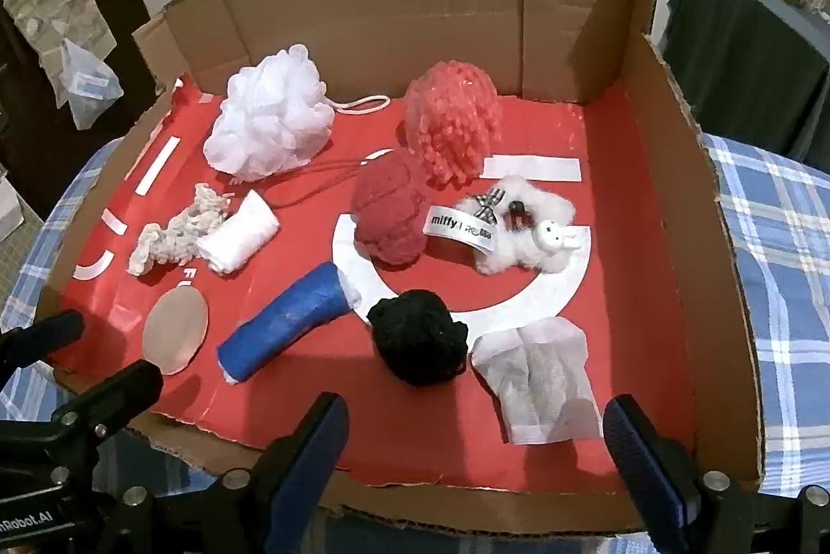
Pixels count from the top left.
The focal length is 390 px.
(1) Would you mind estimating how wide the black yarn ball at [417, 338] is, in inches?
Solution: About 1.4 in, judging by the image.
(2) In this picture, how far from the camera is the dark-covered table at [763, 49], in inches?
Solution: It's about 18.1 in away.
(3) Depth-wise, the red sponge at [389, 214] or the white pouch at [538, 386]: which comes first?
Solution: The white pouch, it seems.
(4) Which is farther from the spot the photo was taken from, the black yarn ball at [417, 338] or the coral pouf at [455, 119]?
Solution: That's the coral pouf.
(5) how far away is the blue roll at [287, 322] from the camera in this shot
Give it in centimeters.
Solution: Somewhere near 16.2 cm.
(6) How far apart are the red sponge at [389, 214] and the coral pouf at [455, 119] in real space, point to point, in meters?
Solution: About 0.064 m.
